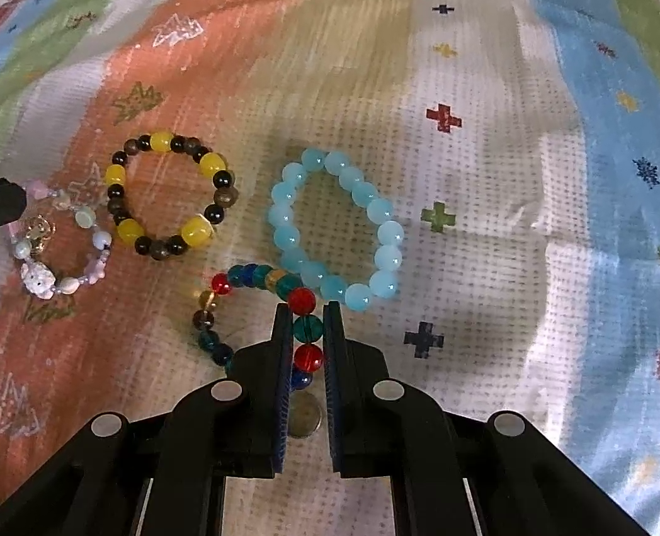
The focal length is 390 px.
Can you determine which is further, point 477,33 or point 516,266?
point 477,33

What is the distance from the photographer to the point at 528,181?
174 millimetres

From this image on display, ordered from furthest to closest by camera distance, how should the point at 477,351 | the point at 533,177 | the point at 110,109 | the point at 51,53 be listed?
the point at 51,53, the point at 110,109, the point at 533,177, the point at 477,351

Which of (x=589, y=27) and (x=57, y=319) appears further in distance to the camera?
(x=589, y=27)

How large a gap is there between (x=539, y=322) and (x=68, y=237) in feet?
0.799

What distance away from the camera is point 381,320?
16.0cm

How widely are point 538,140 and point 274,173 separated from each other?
5.68 inches

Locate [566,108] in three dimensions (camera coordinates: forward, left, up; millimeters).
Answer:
(188, -145, 92)

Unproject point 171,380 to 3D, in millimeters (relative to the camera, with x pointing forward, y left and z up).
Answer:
(156, 69, -51)

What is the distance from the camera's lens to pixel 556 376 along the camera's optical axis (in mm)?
147

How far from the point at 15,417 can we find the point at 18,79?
0.938 feet

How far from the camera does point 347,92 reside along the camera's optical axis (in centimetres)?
20.0

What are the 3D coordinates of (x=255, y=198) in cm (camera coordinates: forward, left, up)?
(18.2, 3.6, 3.3)

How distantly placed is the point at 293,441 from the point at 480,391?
0.079m

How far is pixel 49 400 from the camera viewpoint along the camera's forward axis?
0.494ft

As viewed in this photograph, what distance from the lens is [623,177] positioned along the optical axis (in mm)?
174

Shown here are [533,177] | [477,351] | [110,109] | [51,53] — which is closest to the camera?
[477,351]

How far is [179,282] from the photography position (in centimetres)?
17.1

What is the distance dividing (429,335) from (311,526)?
0.312ft

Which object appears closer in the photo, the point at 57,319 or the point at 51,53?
the point at 57,319

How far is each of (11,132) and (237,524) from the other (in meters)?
0.302

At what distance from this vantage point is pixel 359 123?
0.629 ft

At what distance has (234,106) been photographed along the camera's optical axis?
0.202 metres
